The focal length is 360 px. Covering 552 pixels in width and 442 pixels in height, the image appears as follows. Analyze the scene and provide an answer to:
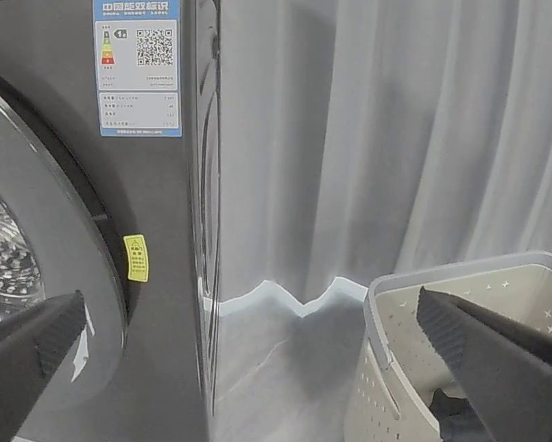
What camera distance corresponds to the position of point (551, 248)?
1006mm

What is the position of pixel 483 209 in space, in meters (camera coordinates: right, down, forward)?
(0.516, -0.006, 0.844)

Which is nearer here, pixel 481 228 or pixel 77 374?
pixel 77 374

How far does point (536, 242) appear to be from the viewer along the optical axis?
1.004m

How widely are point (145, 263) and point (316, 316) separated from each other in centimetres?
69.2

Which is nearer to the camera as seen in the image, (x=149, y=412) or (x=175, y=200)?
(x=175, y=200)

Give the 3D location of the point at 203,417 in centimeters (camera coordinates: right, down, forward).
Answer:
(-9.6, 28.3, 49.2)

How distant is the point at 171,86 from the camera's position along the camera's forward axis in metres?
0.249

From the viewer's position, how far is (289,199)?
85.1cm

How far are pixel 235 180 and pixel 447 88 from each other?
1.605 ft

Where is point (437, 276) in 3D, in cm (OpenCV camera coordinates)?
(25.5, 9.6, 56.1)

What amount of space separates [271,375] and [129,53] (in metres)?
0.732

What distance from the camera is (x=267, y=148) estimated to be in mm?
785

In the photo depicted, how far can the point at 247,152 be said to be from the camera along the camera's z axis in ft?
2.455

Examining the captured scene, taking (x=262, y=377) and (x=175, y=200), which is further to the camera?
(x=262, y=377)

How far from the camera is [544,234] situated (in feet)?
3.247

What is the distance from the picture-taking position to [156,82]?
245mm

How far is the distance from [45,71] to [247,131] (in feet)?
1.693

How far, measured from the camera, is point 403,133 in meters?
0.755

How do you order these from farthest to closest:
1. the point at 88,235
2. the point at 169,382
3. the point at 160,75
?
the point at 169,382 → the point at 88,235 → the point at 160,75

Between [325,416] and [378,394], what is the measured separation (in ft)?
0.927

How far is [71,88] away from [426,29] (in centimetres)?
66.9

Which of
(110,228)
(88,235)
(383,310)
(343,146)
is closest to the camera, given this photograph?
(88,235)
